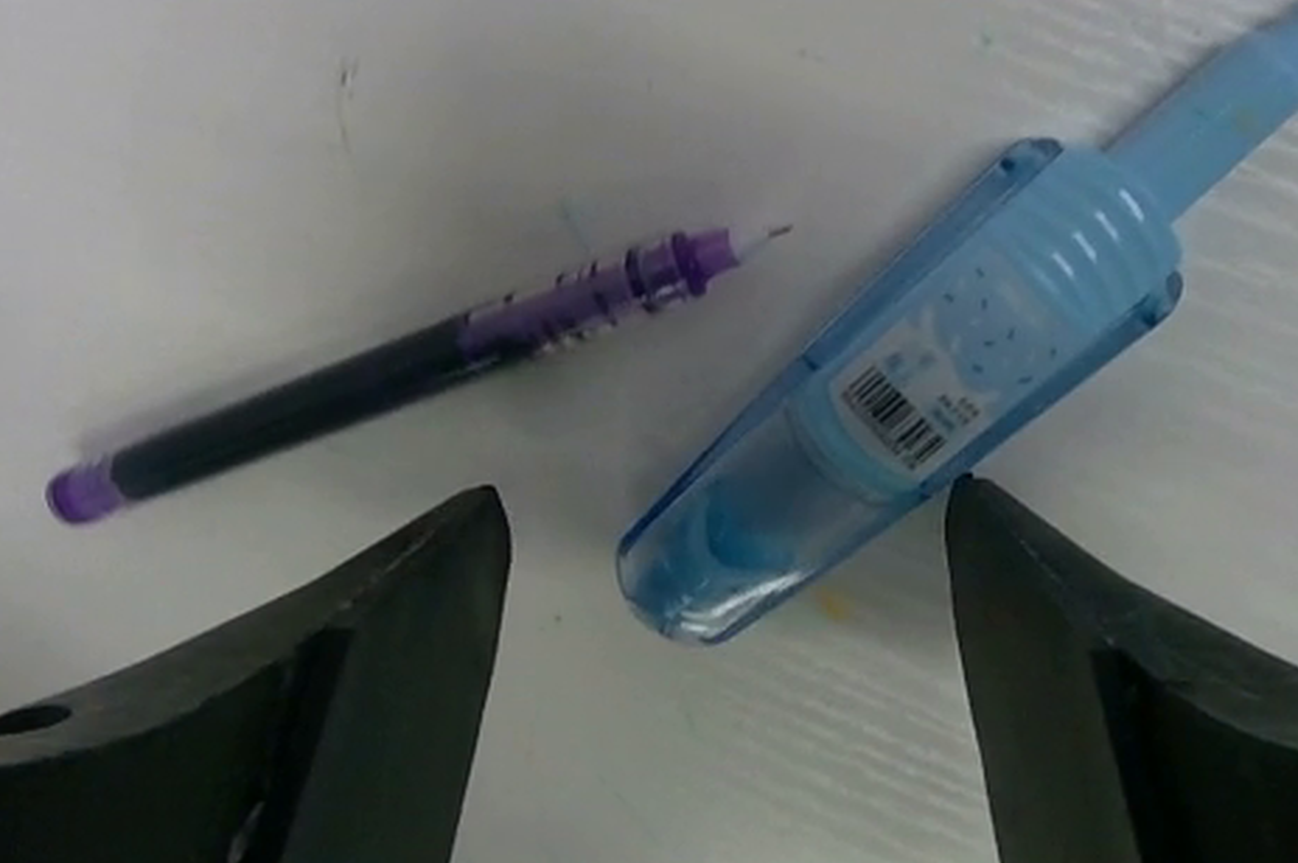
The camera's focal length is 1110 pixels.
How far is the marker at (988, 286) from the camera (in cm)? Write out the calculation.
Physical size ≈ 2.6 cm
Opposite edges: (931, 227), (1081, 382)
Size in the image = √((1081 - 931)² + (382 - 227)²) = 216 px
Distance = focal length × physical size / size in the image = 1110 × 2.6 / 216 = 13.4 cm
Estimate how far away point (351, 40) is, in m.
0.146
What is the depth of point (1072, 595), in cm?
10.1
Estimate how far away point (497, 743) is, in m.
0.174
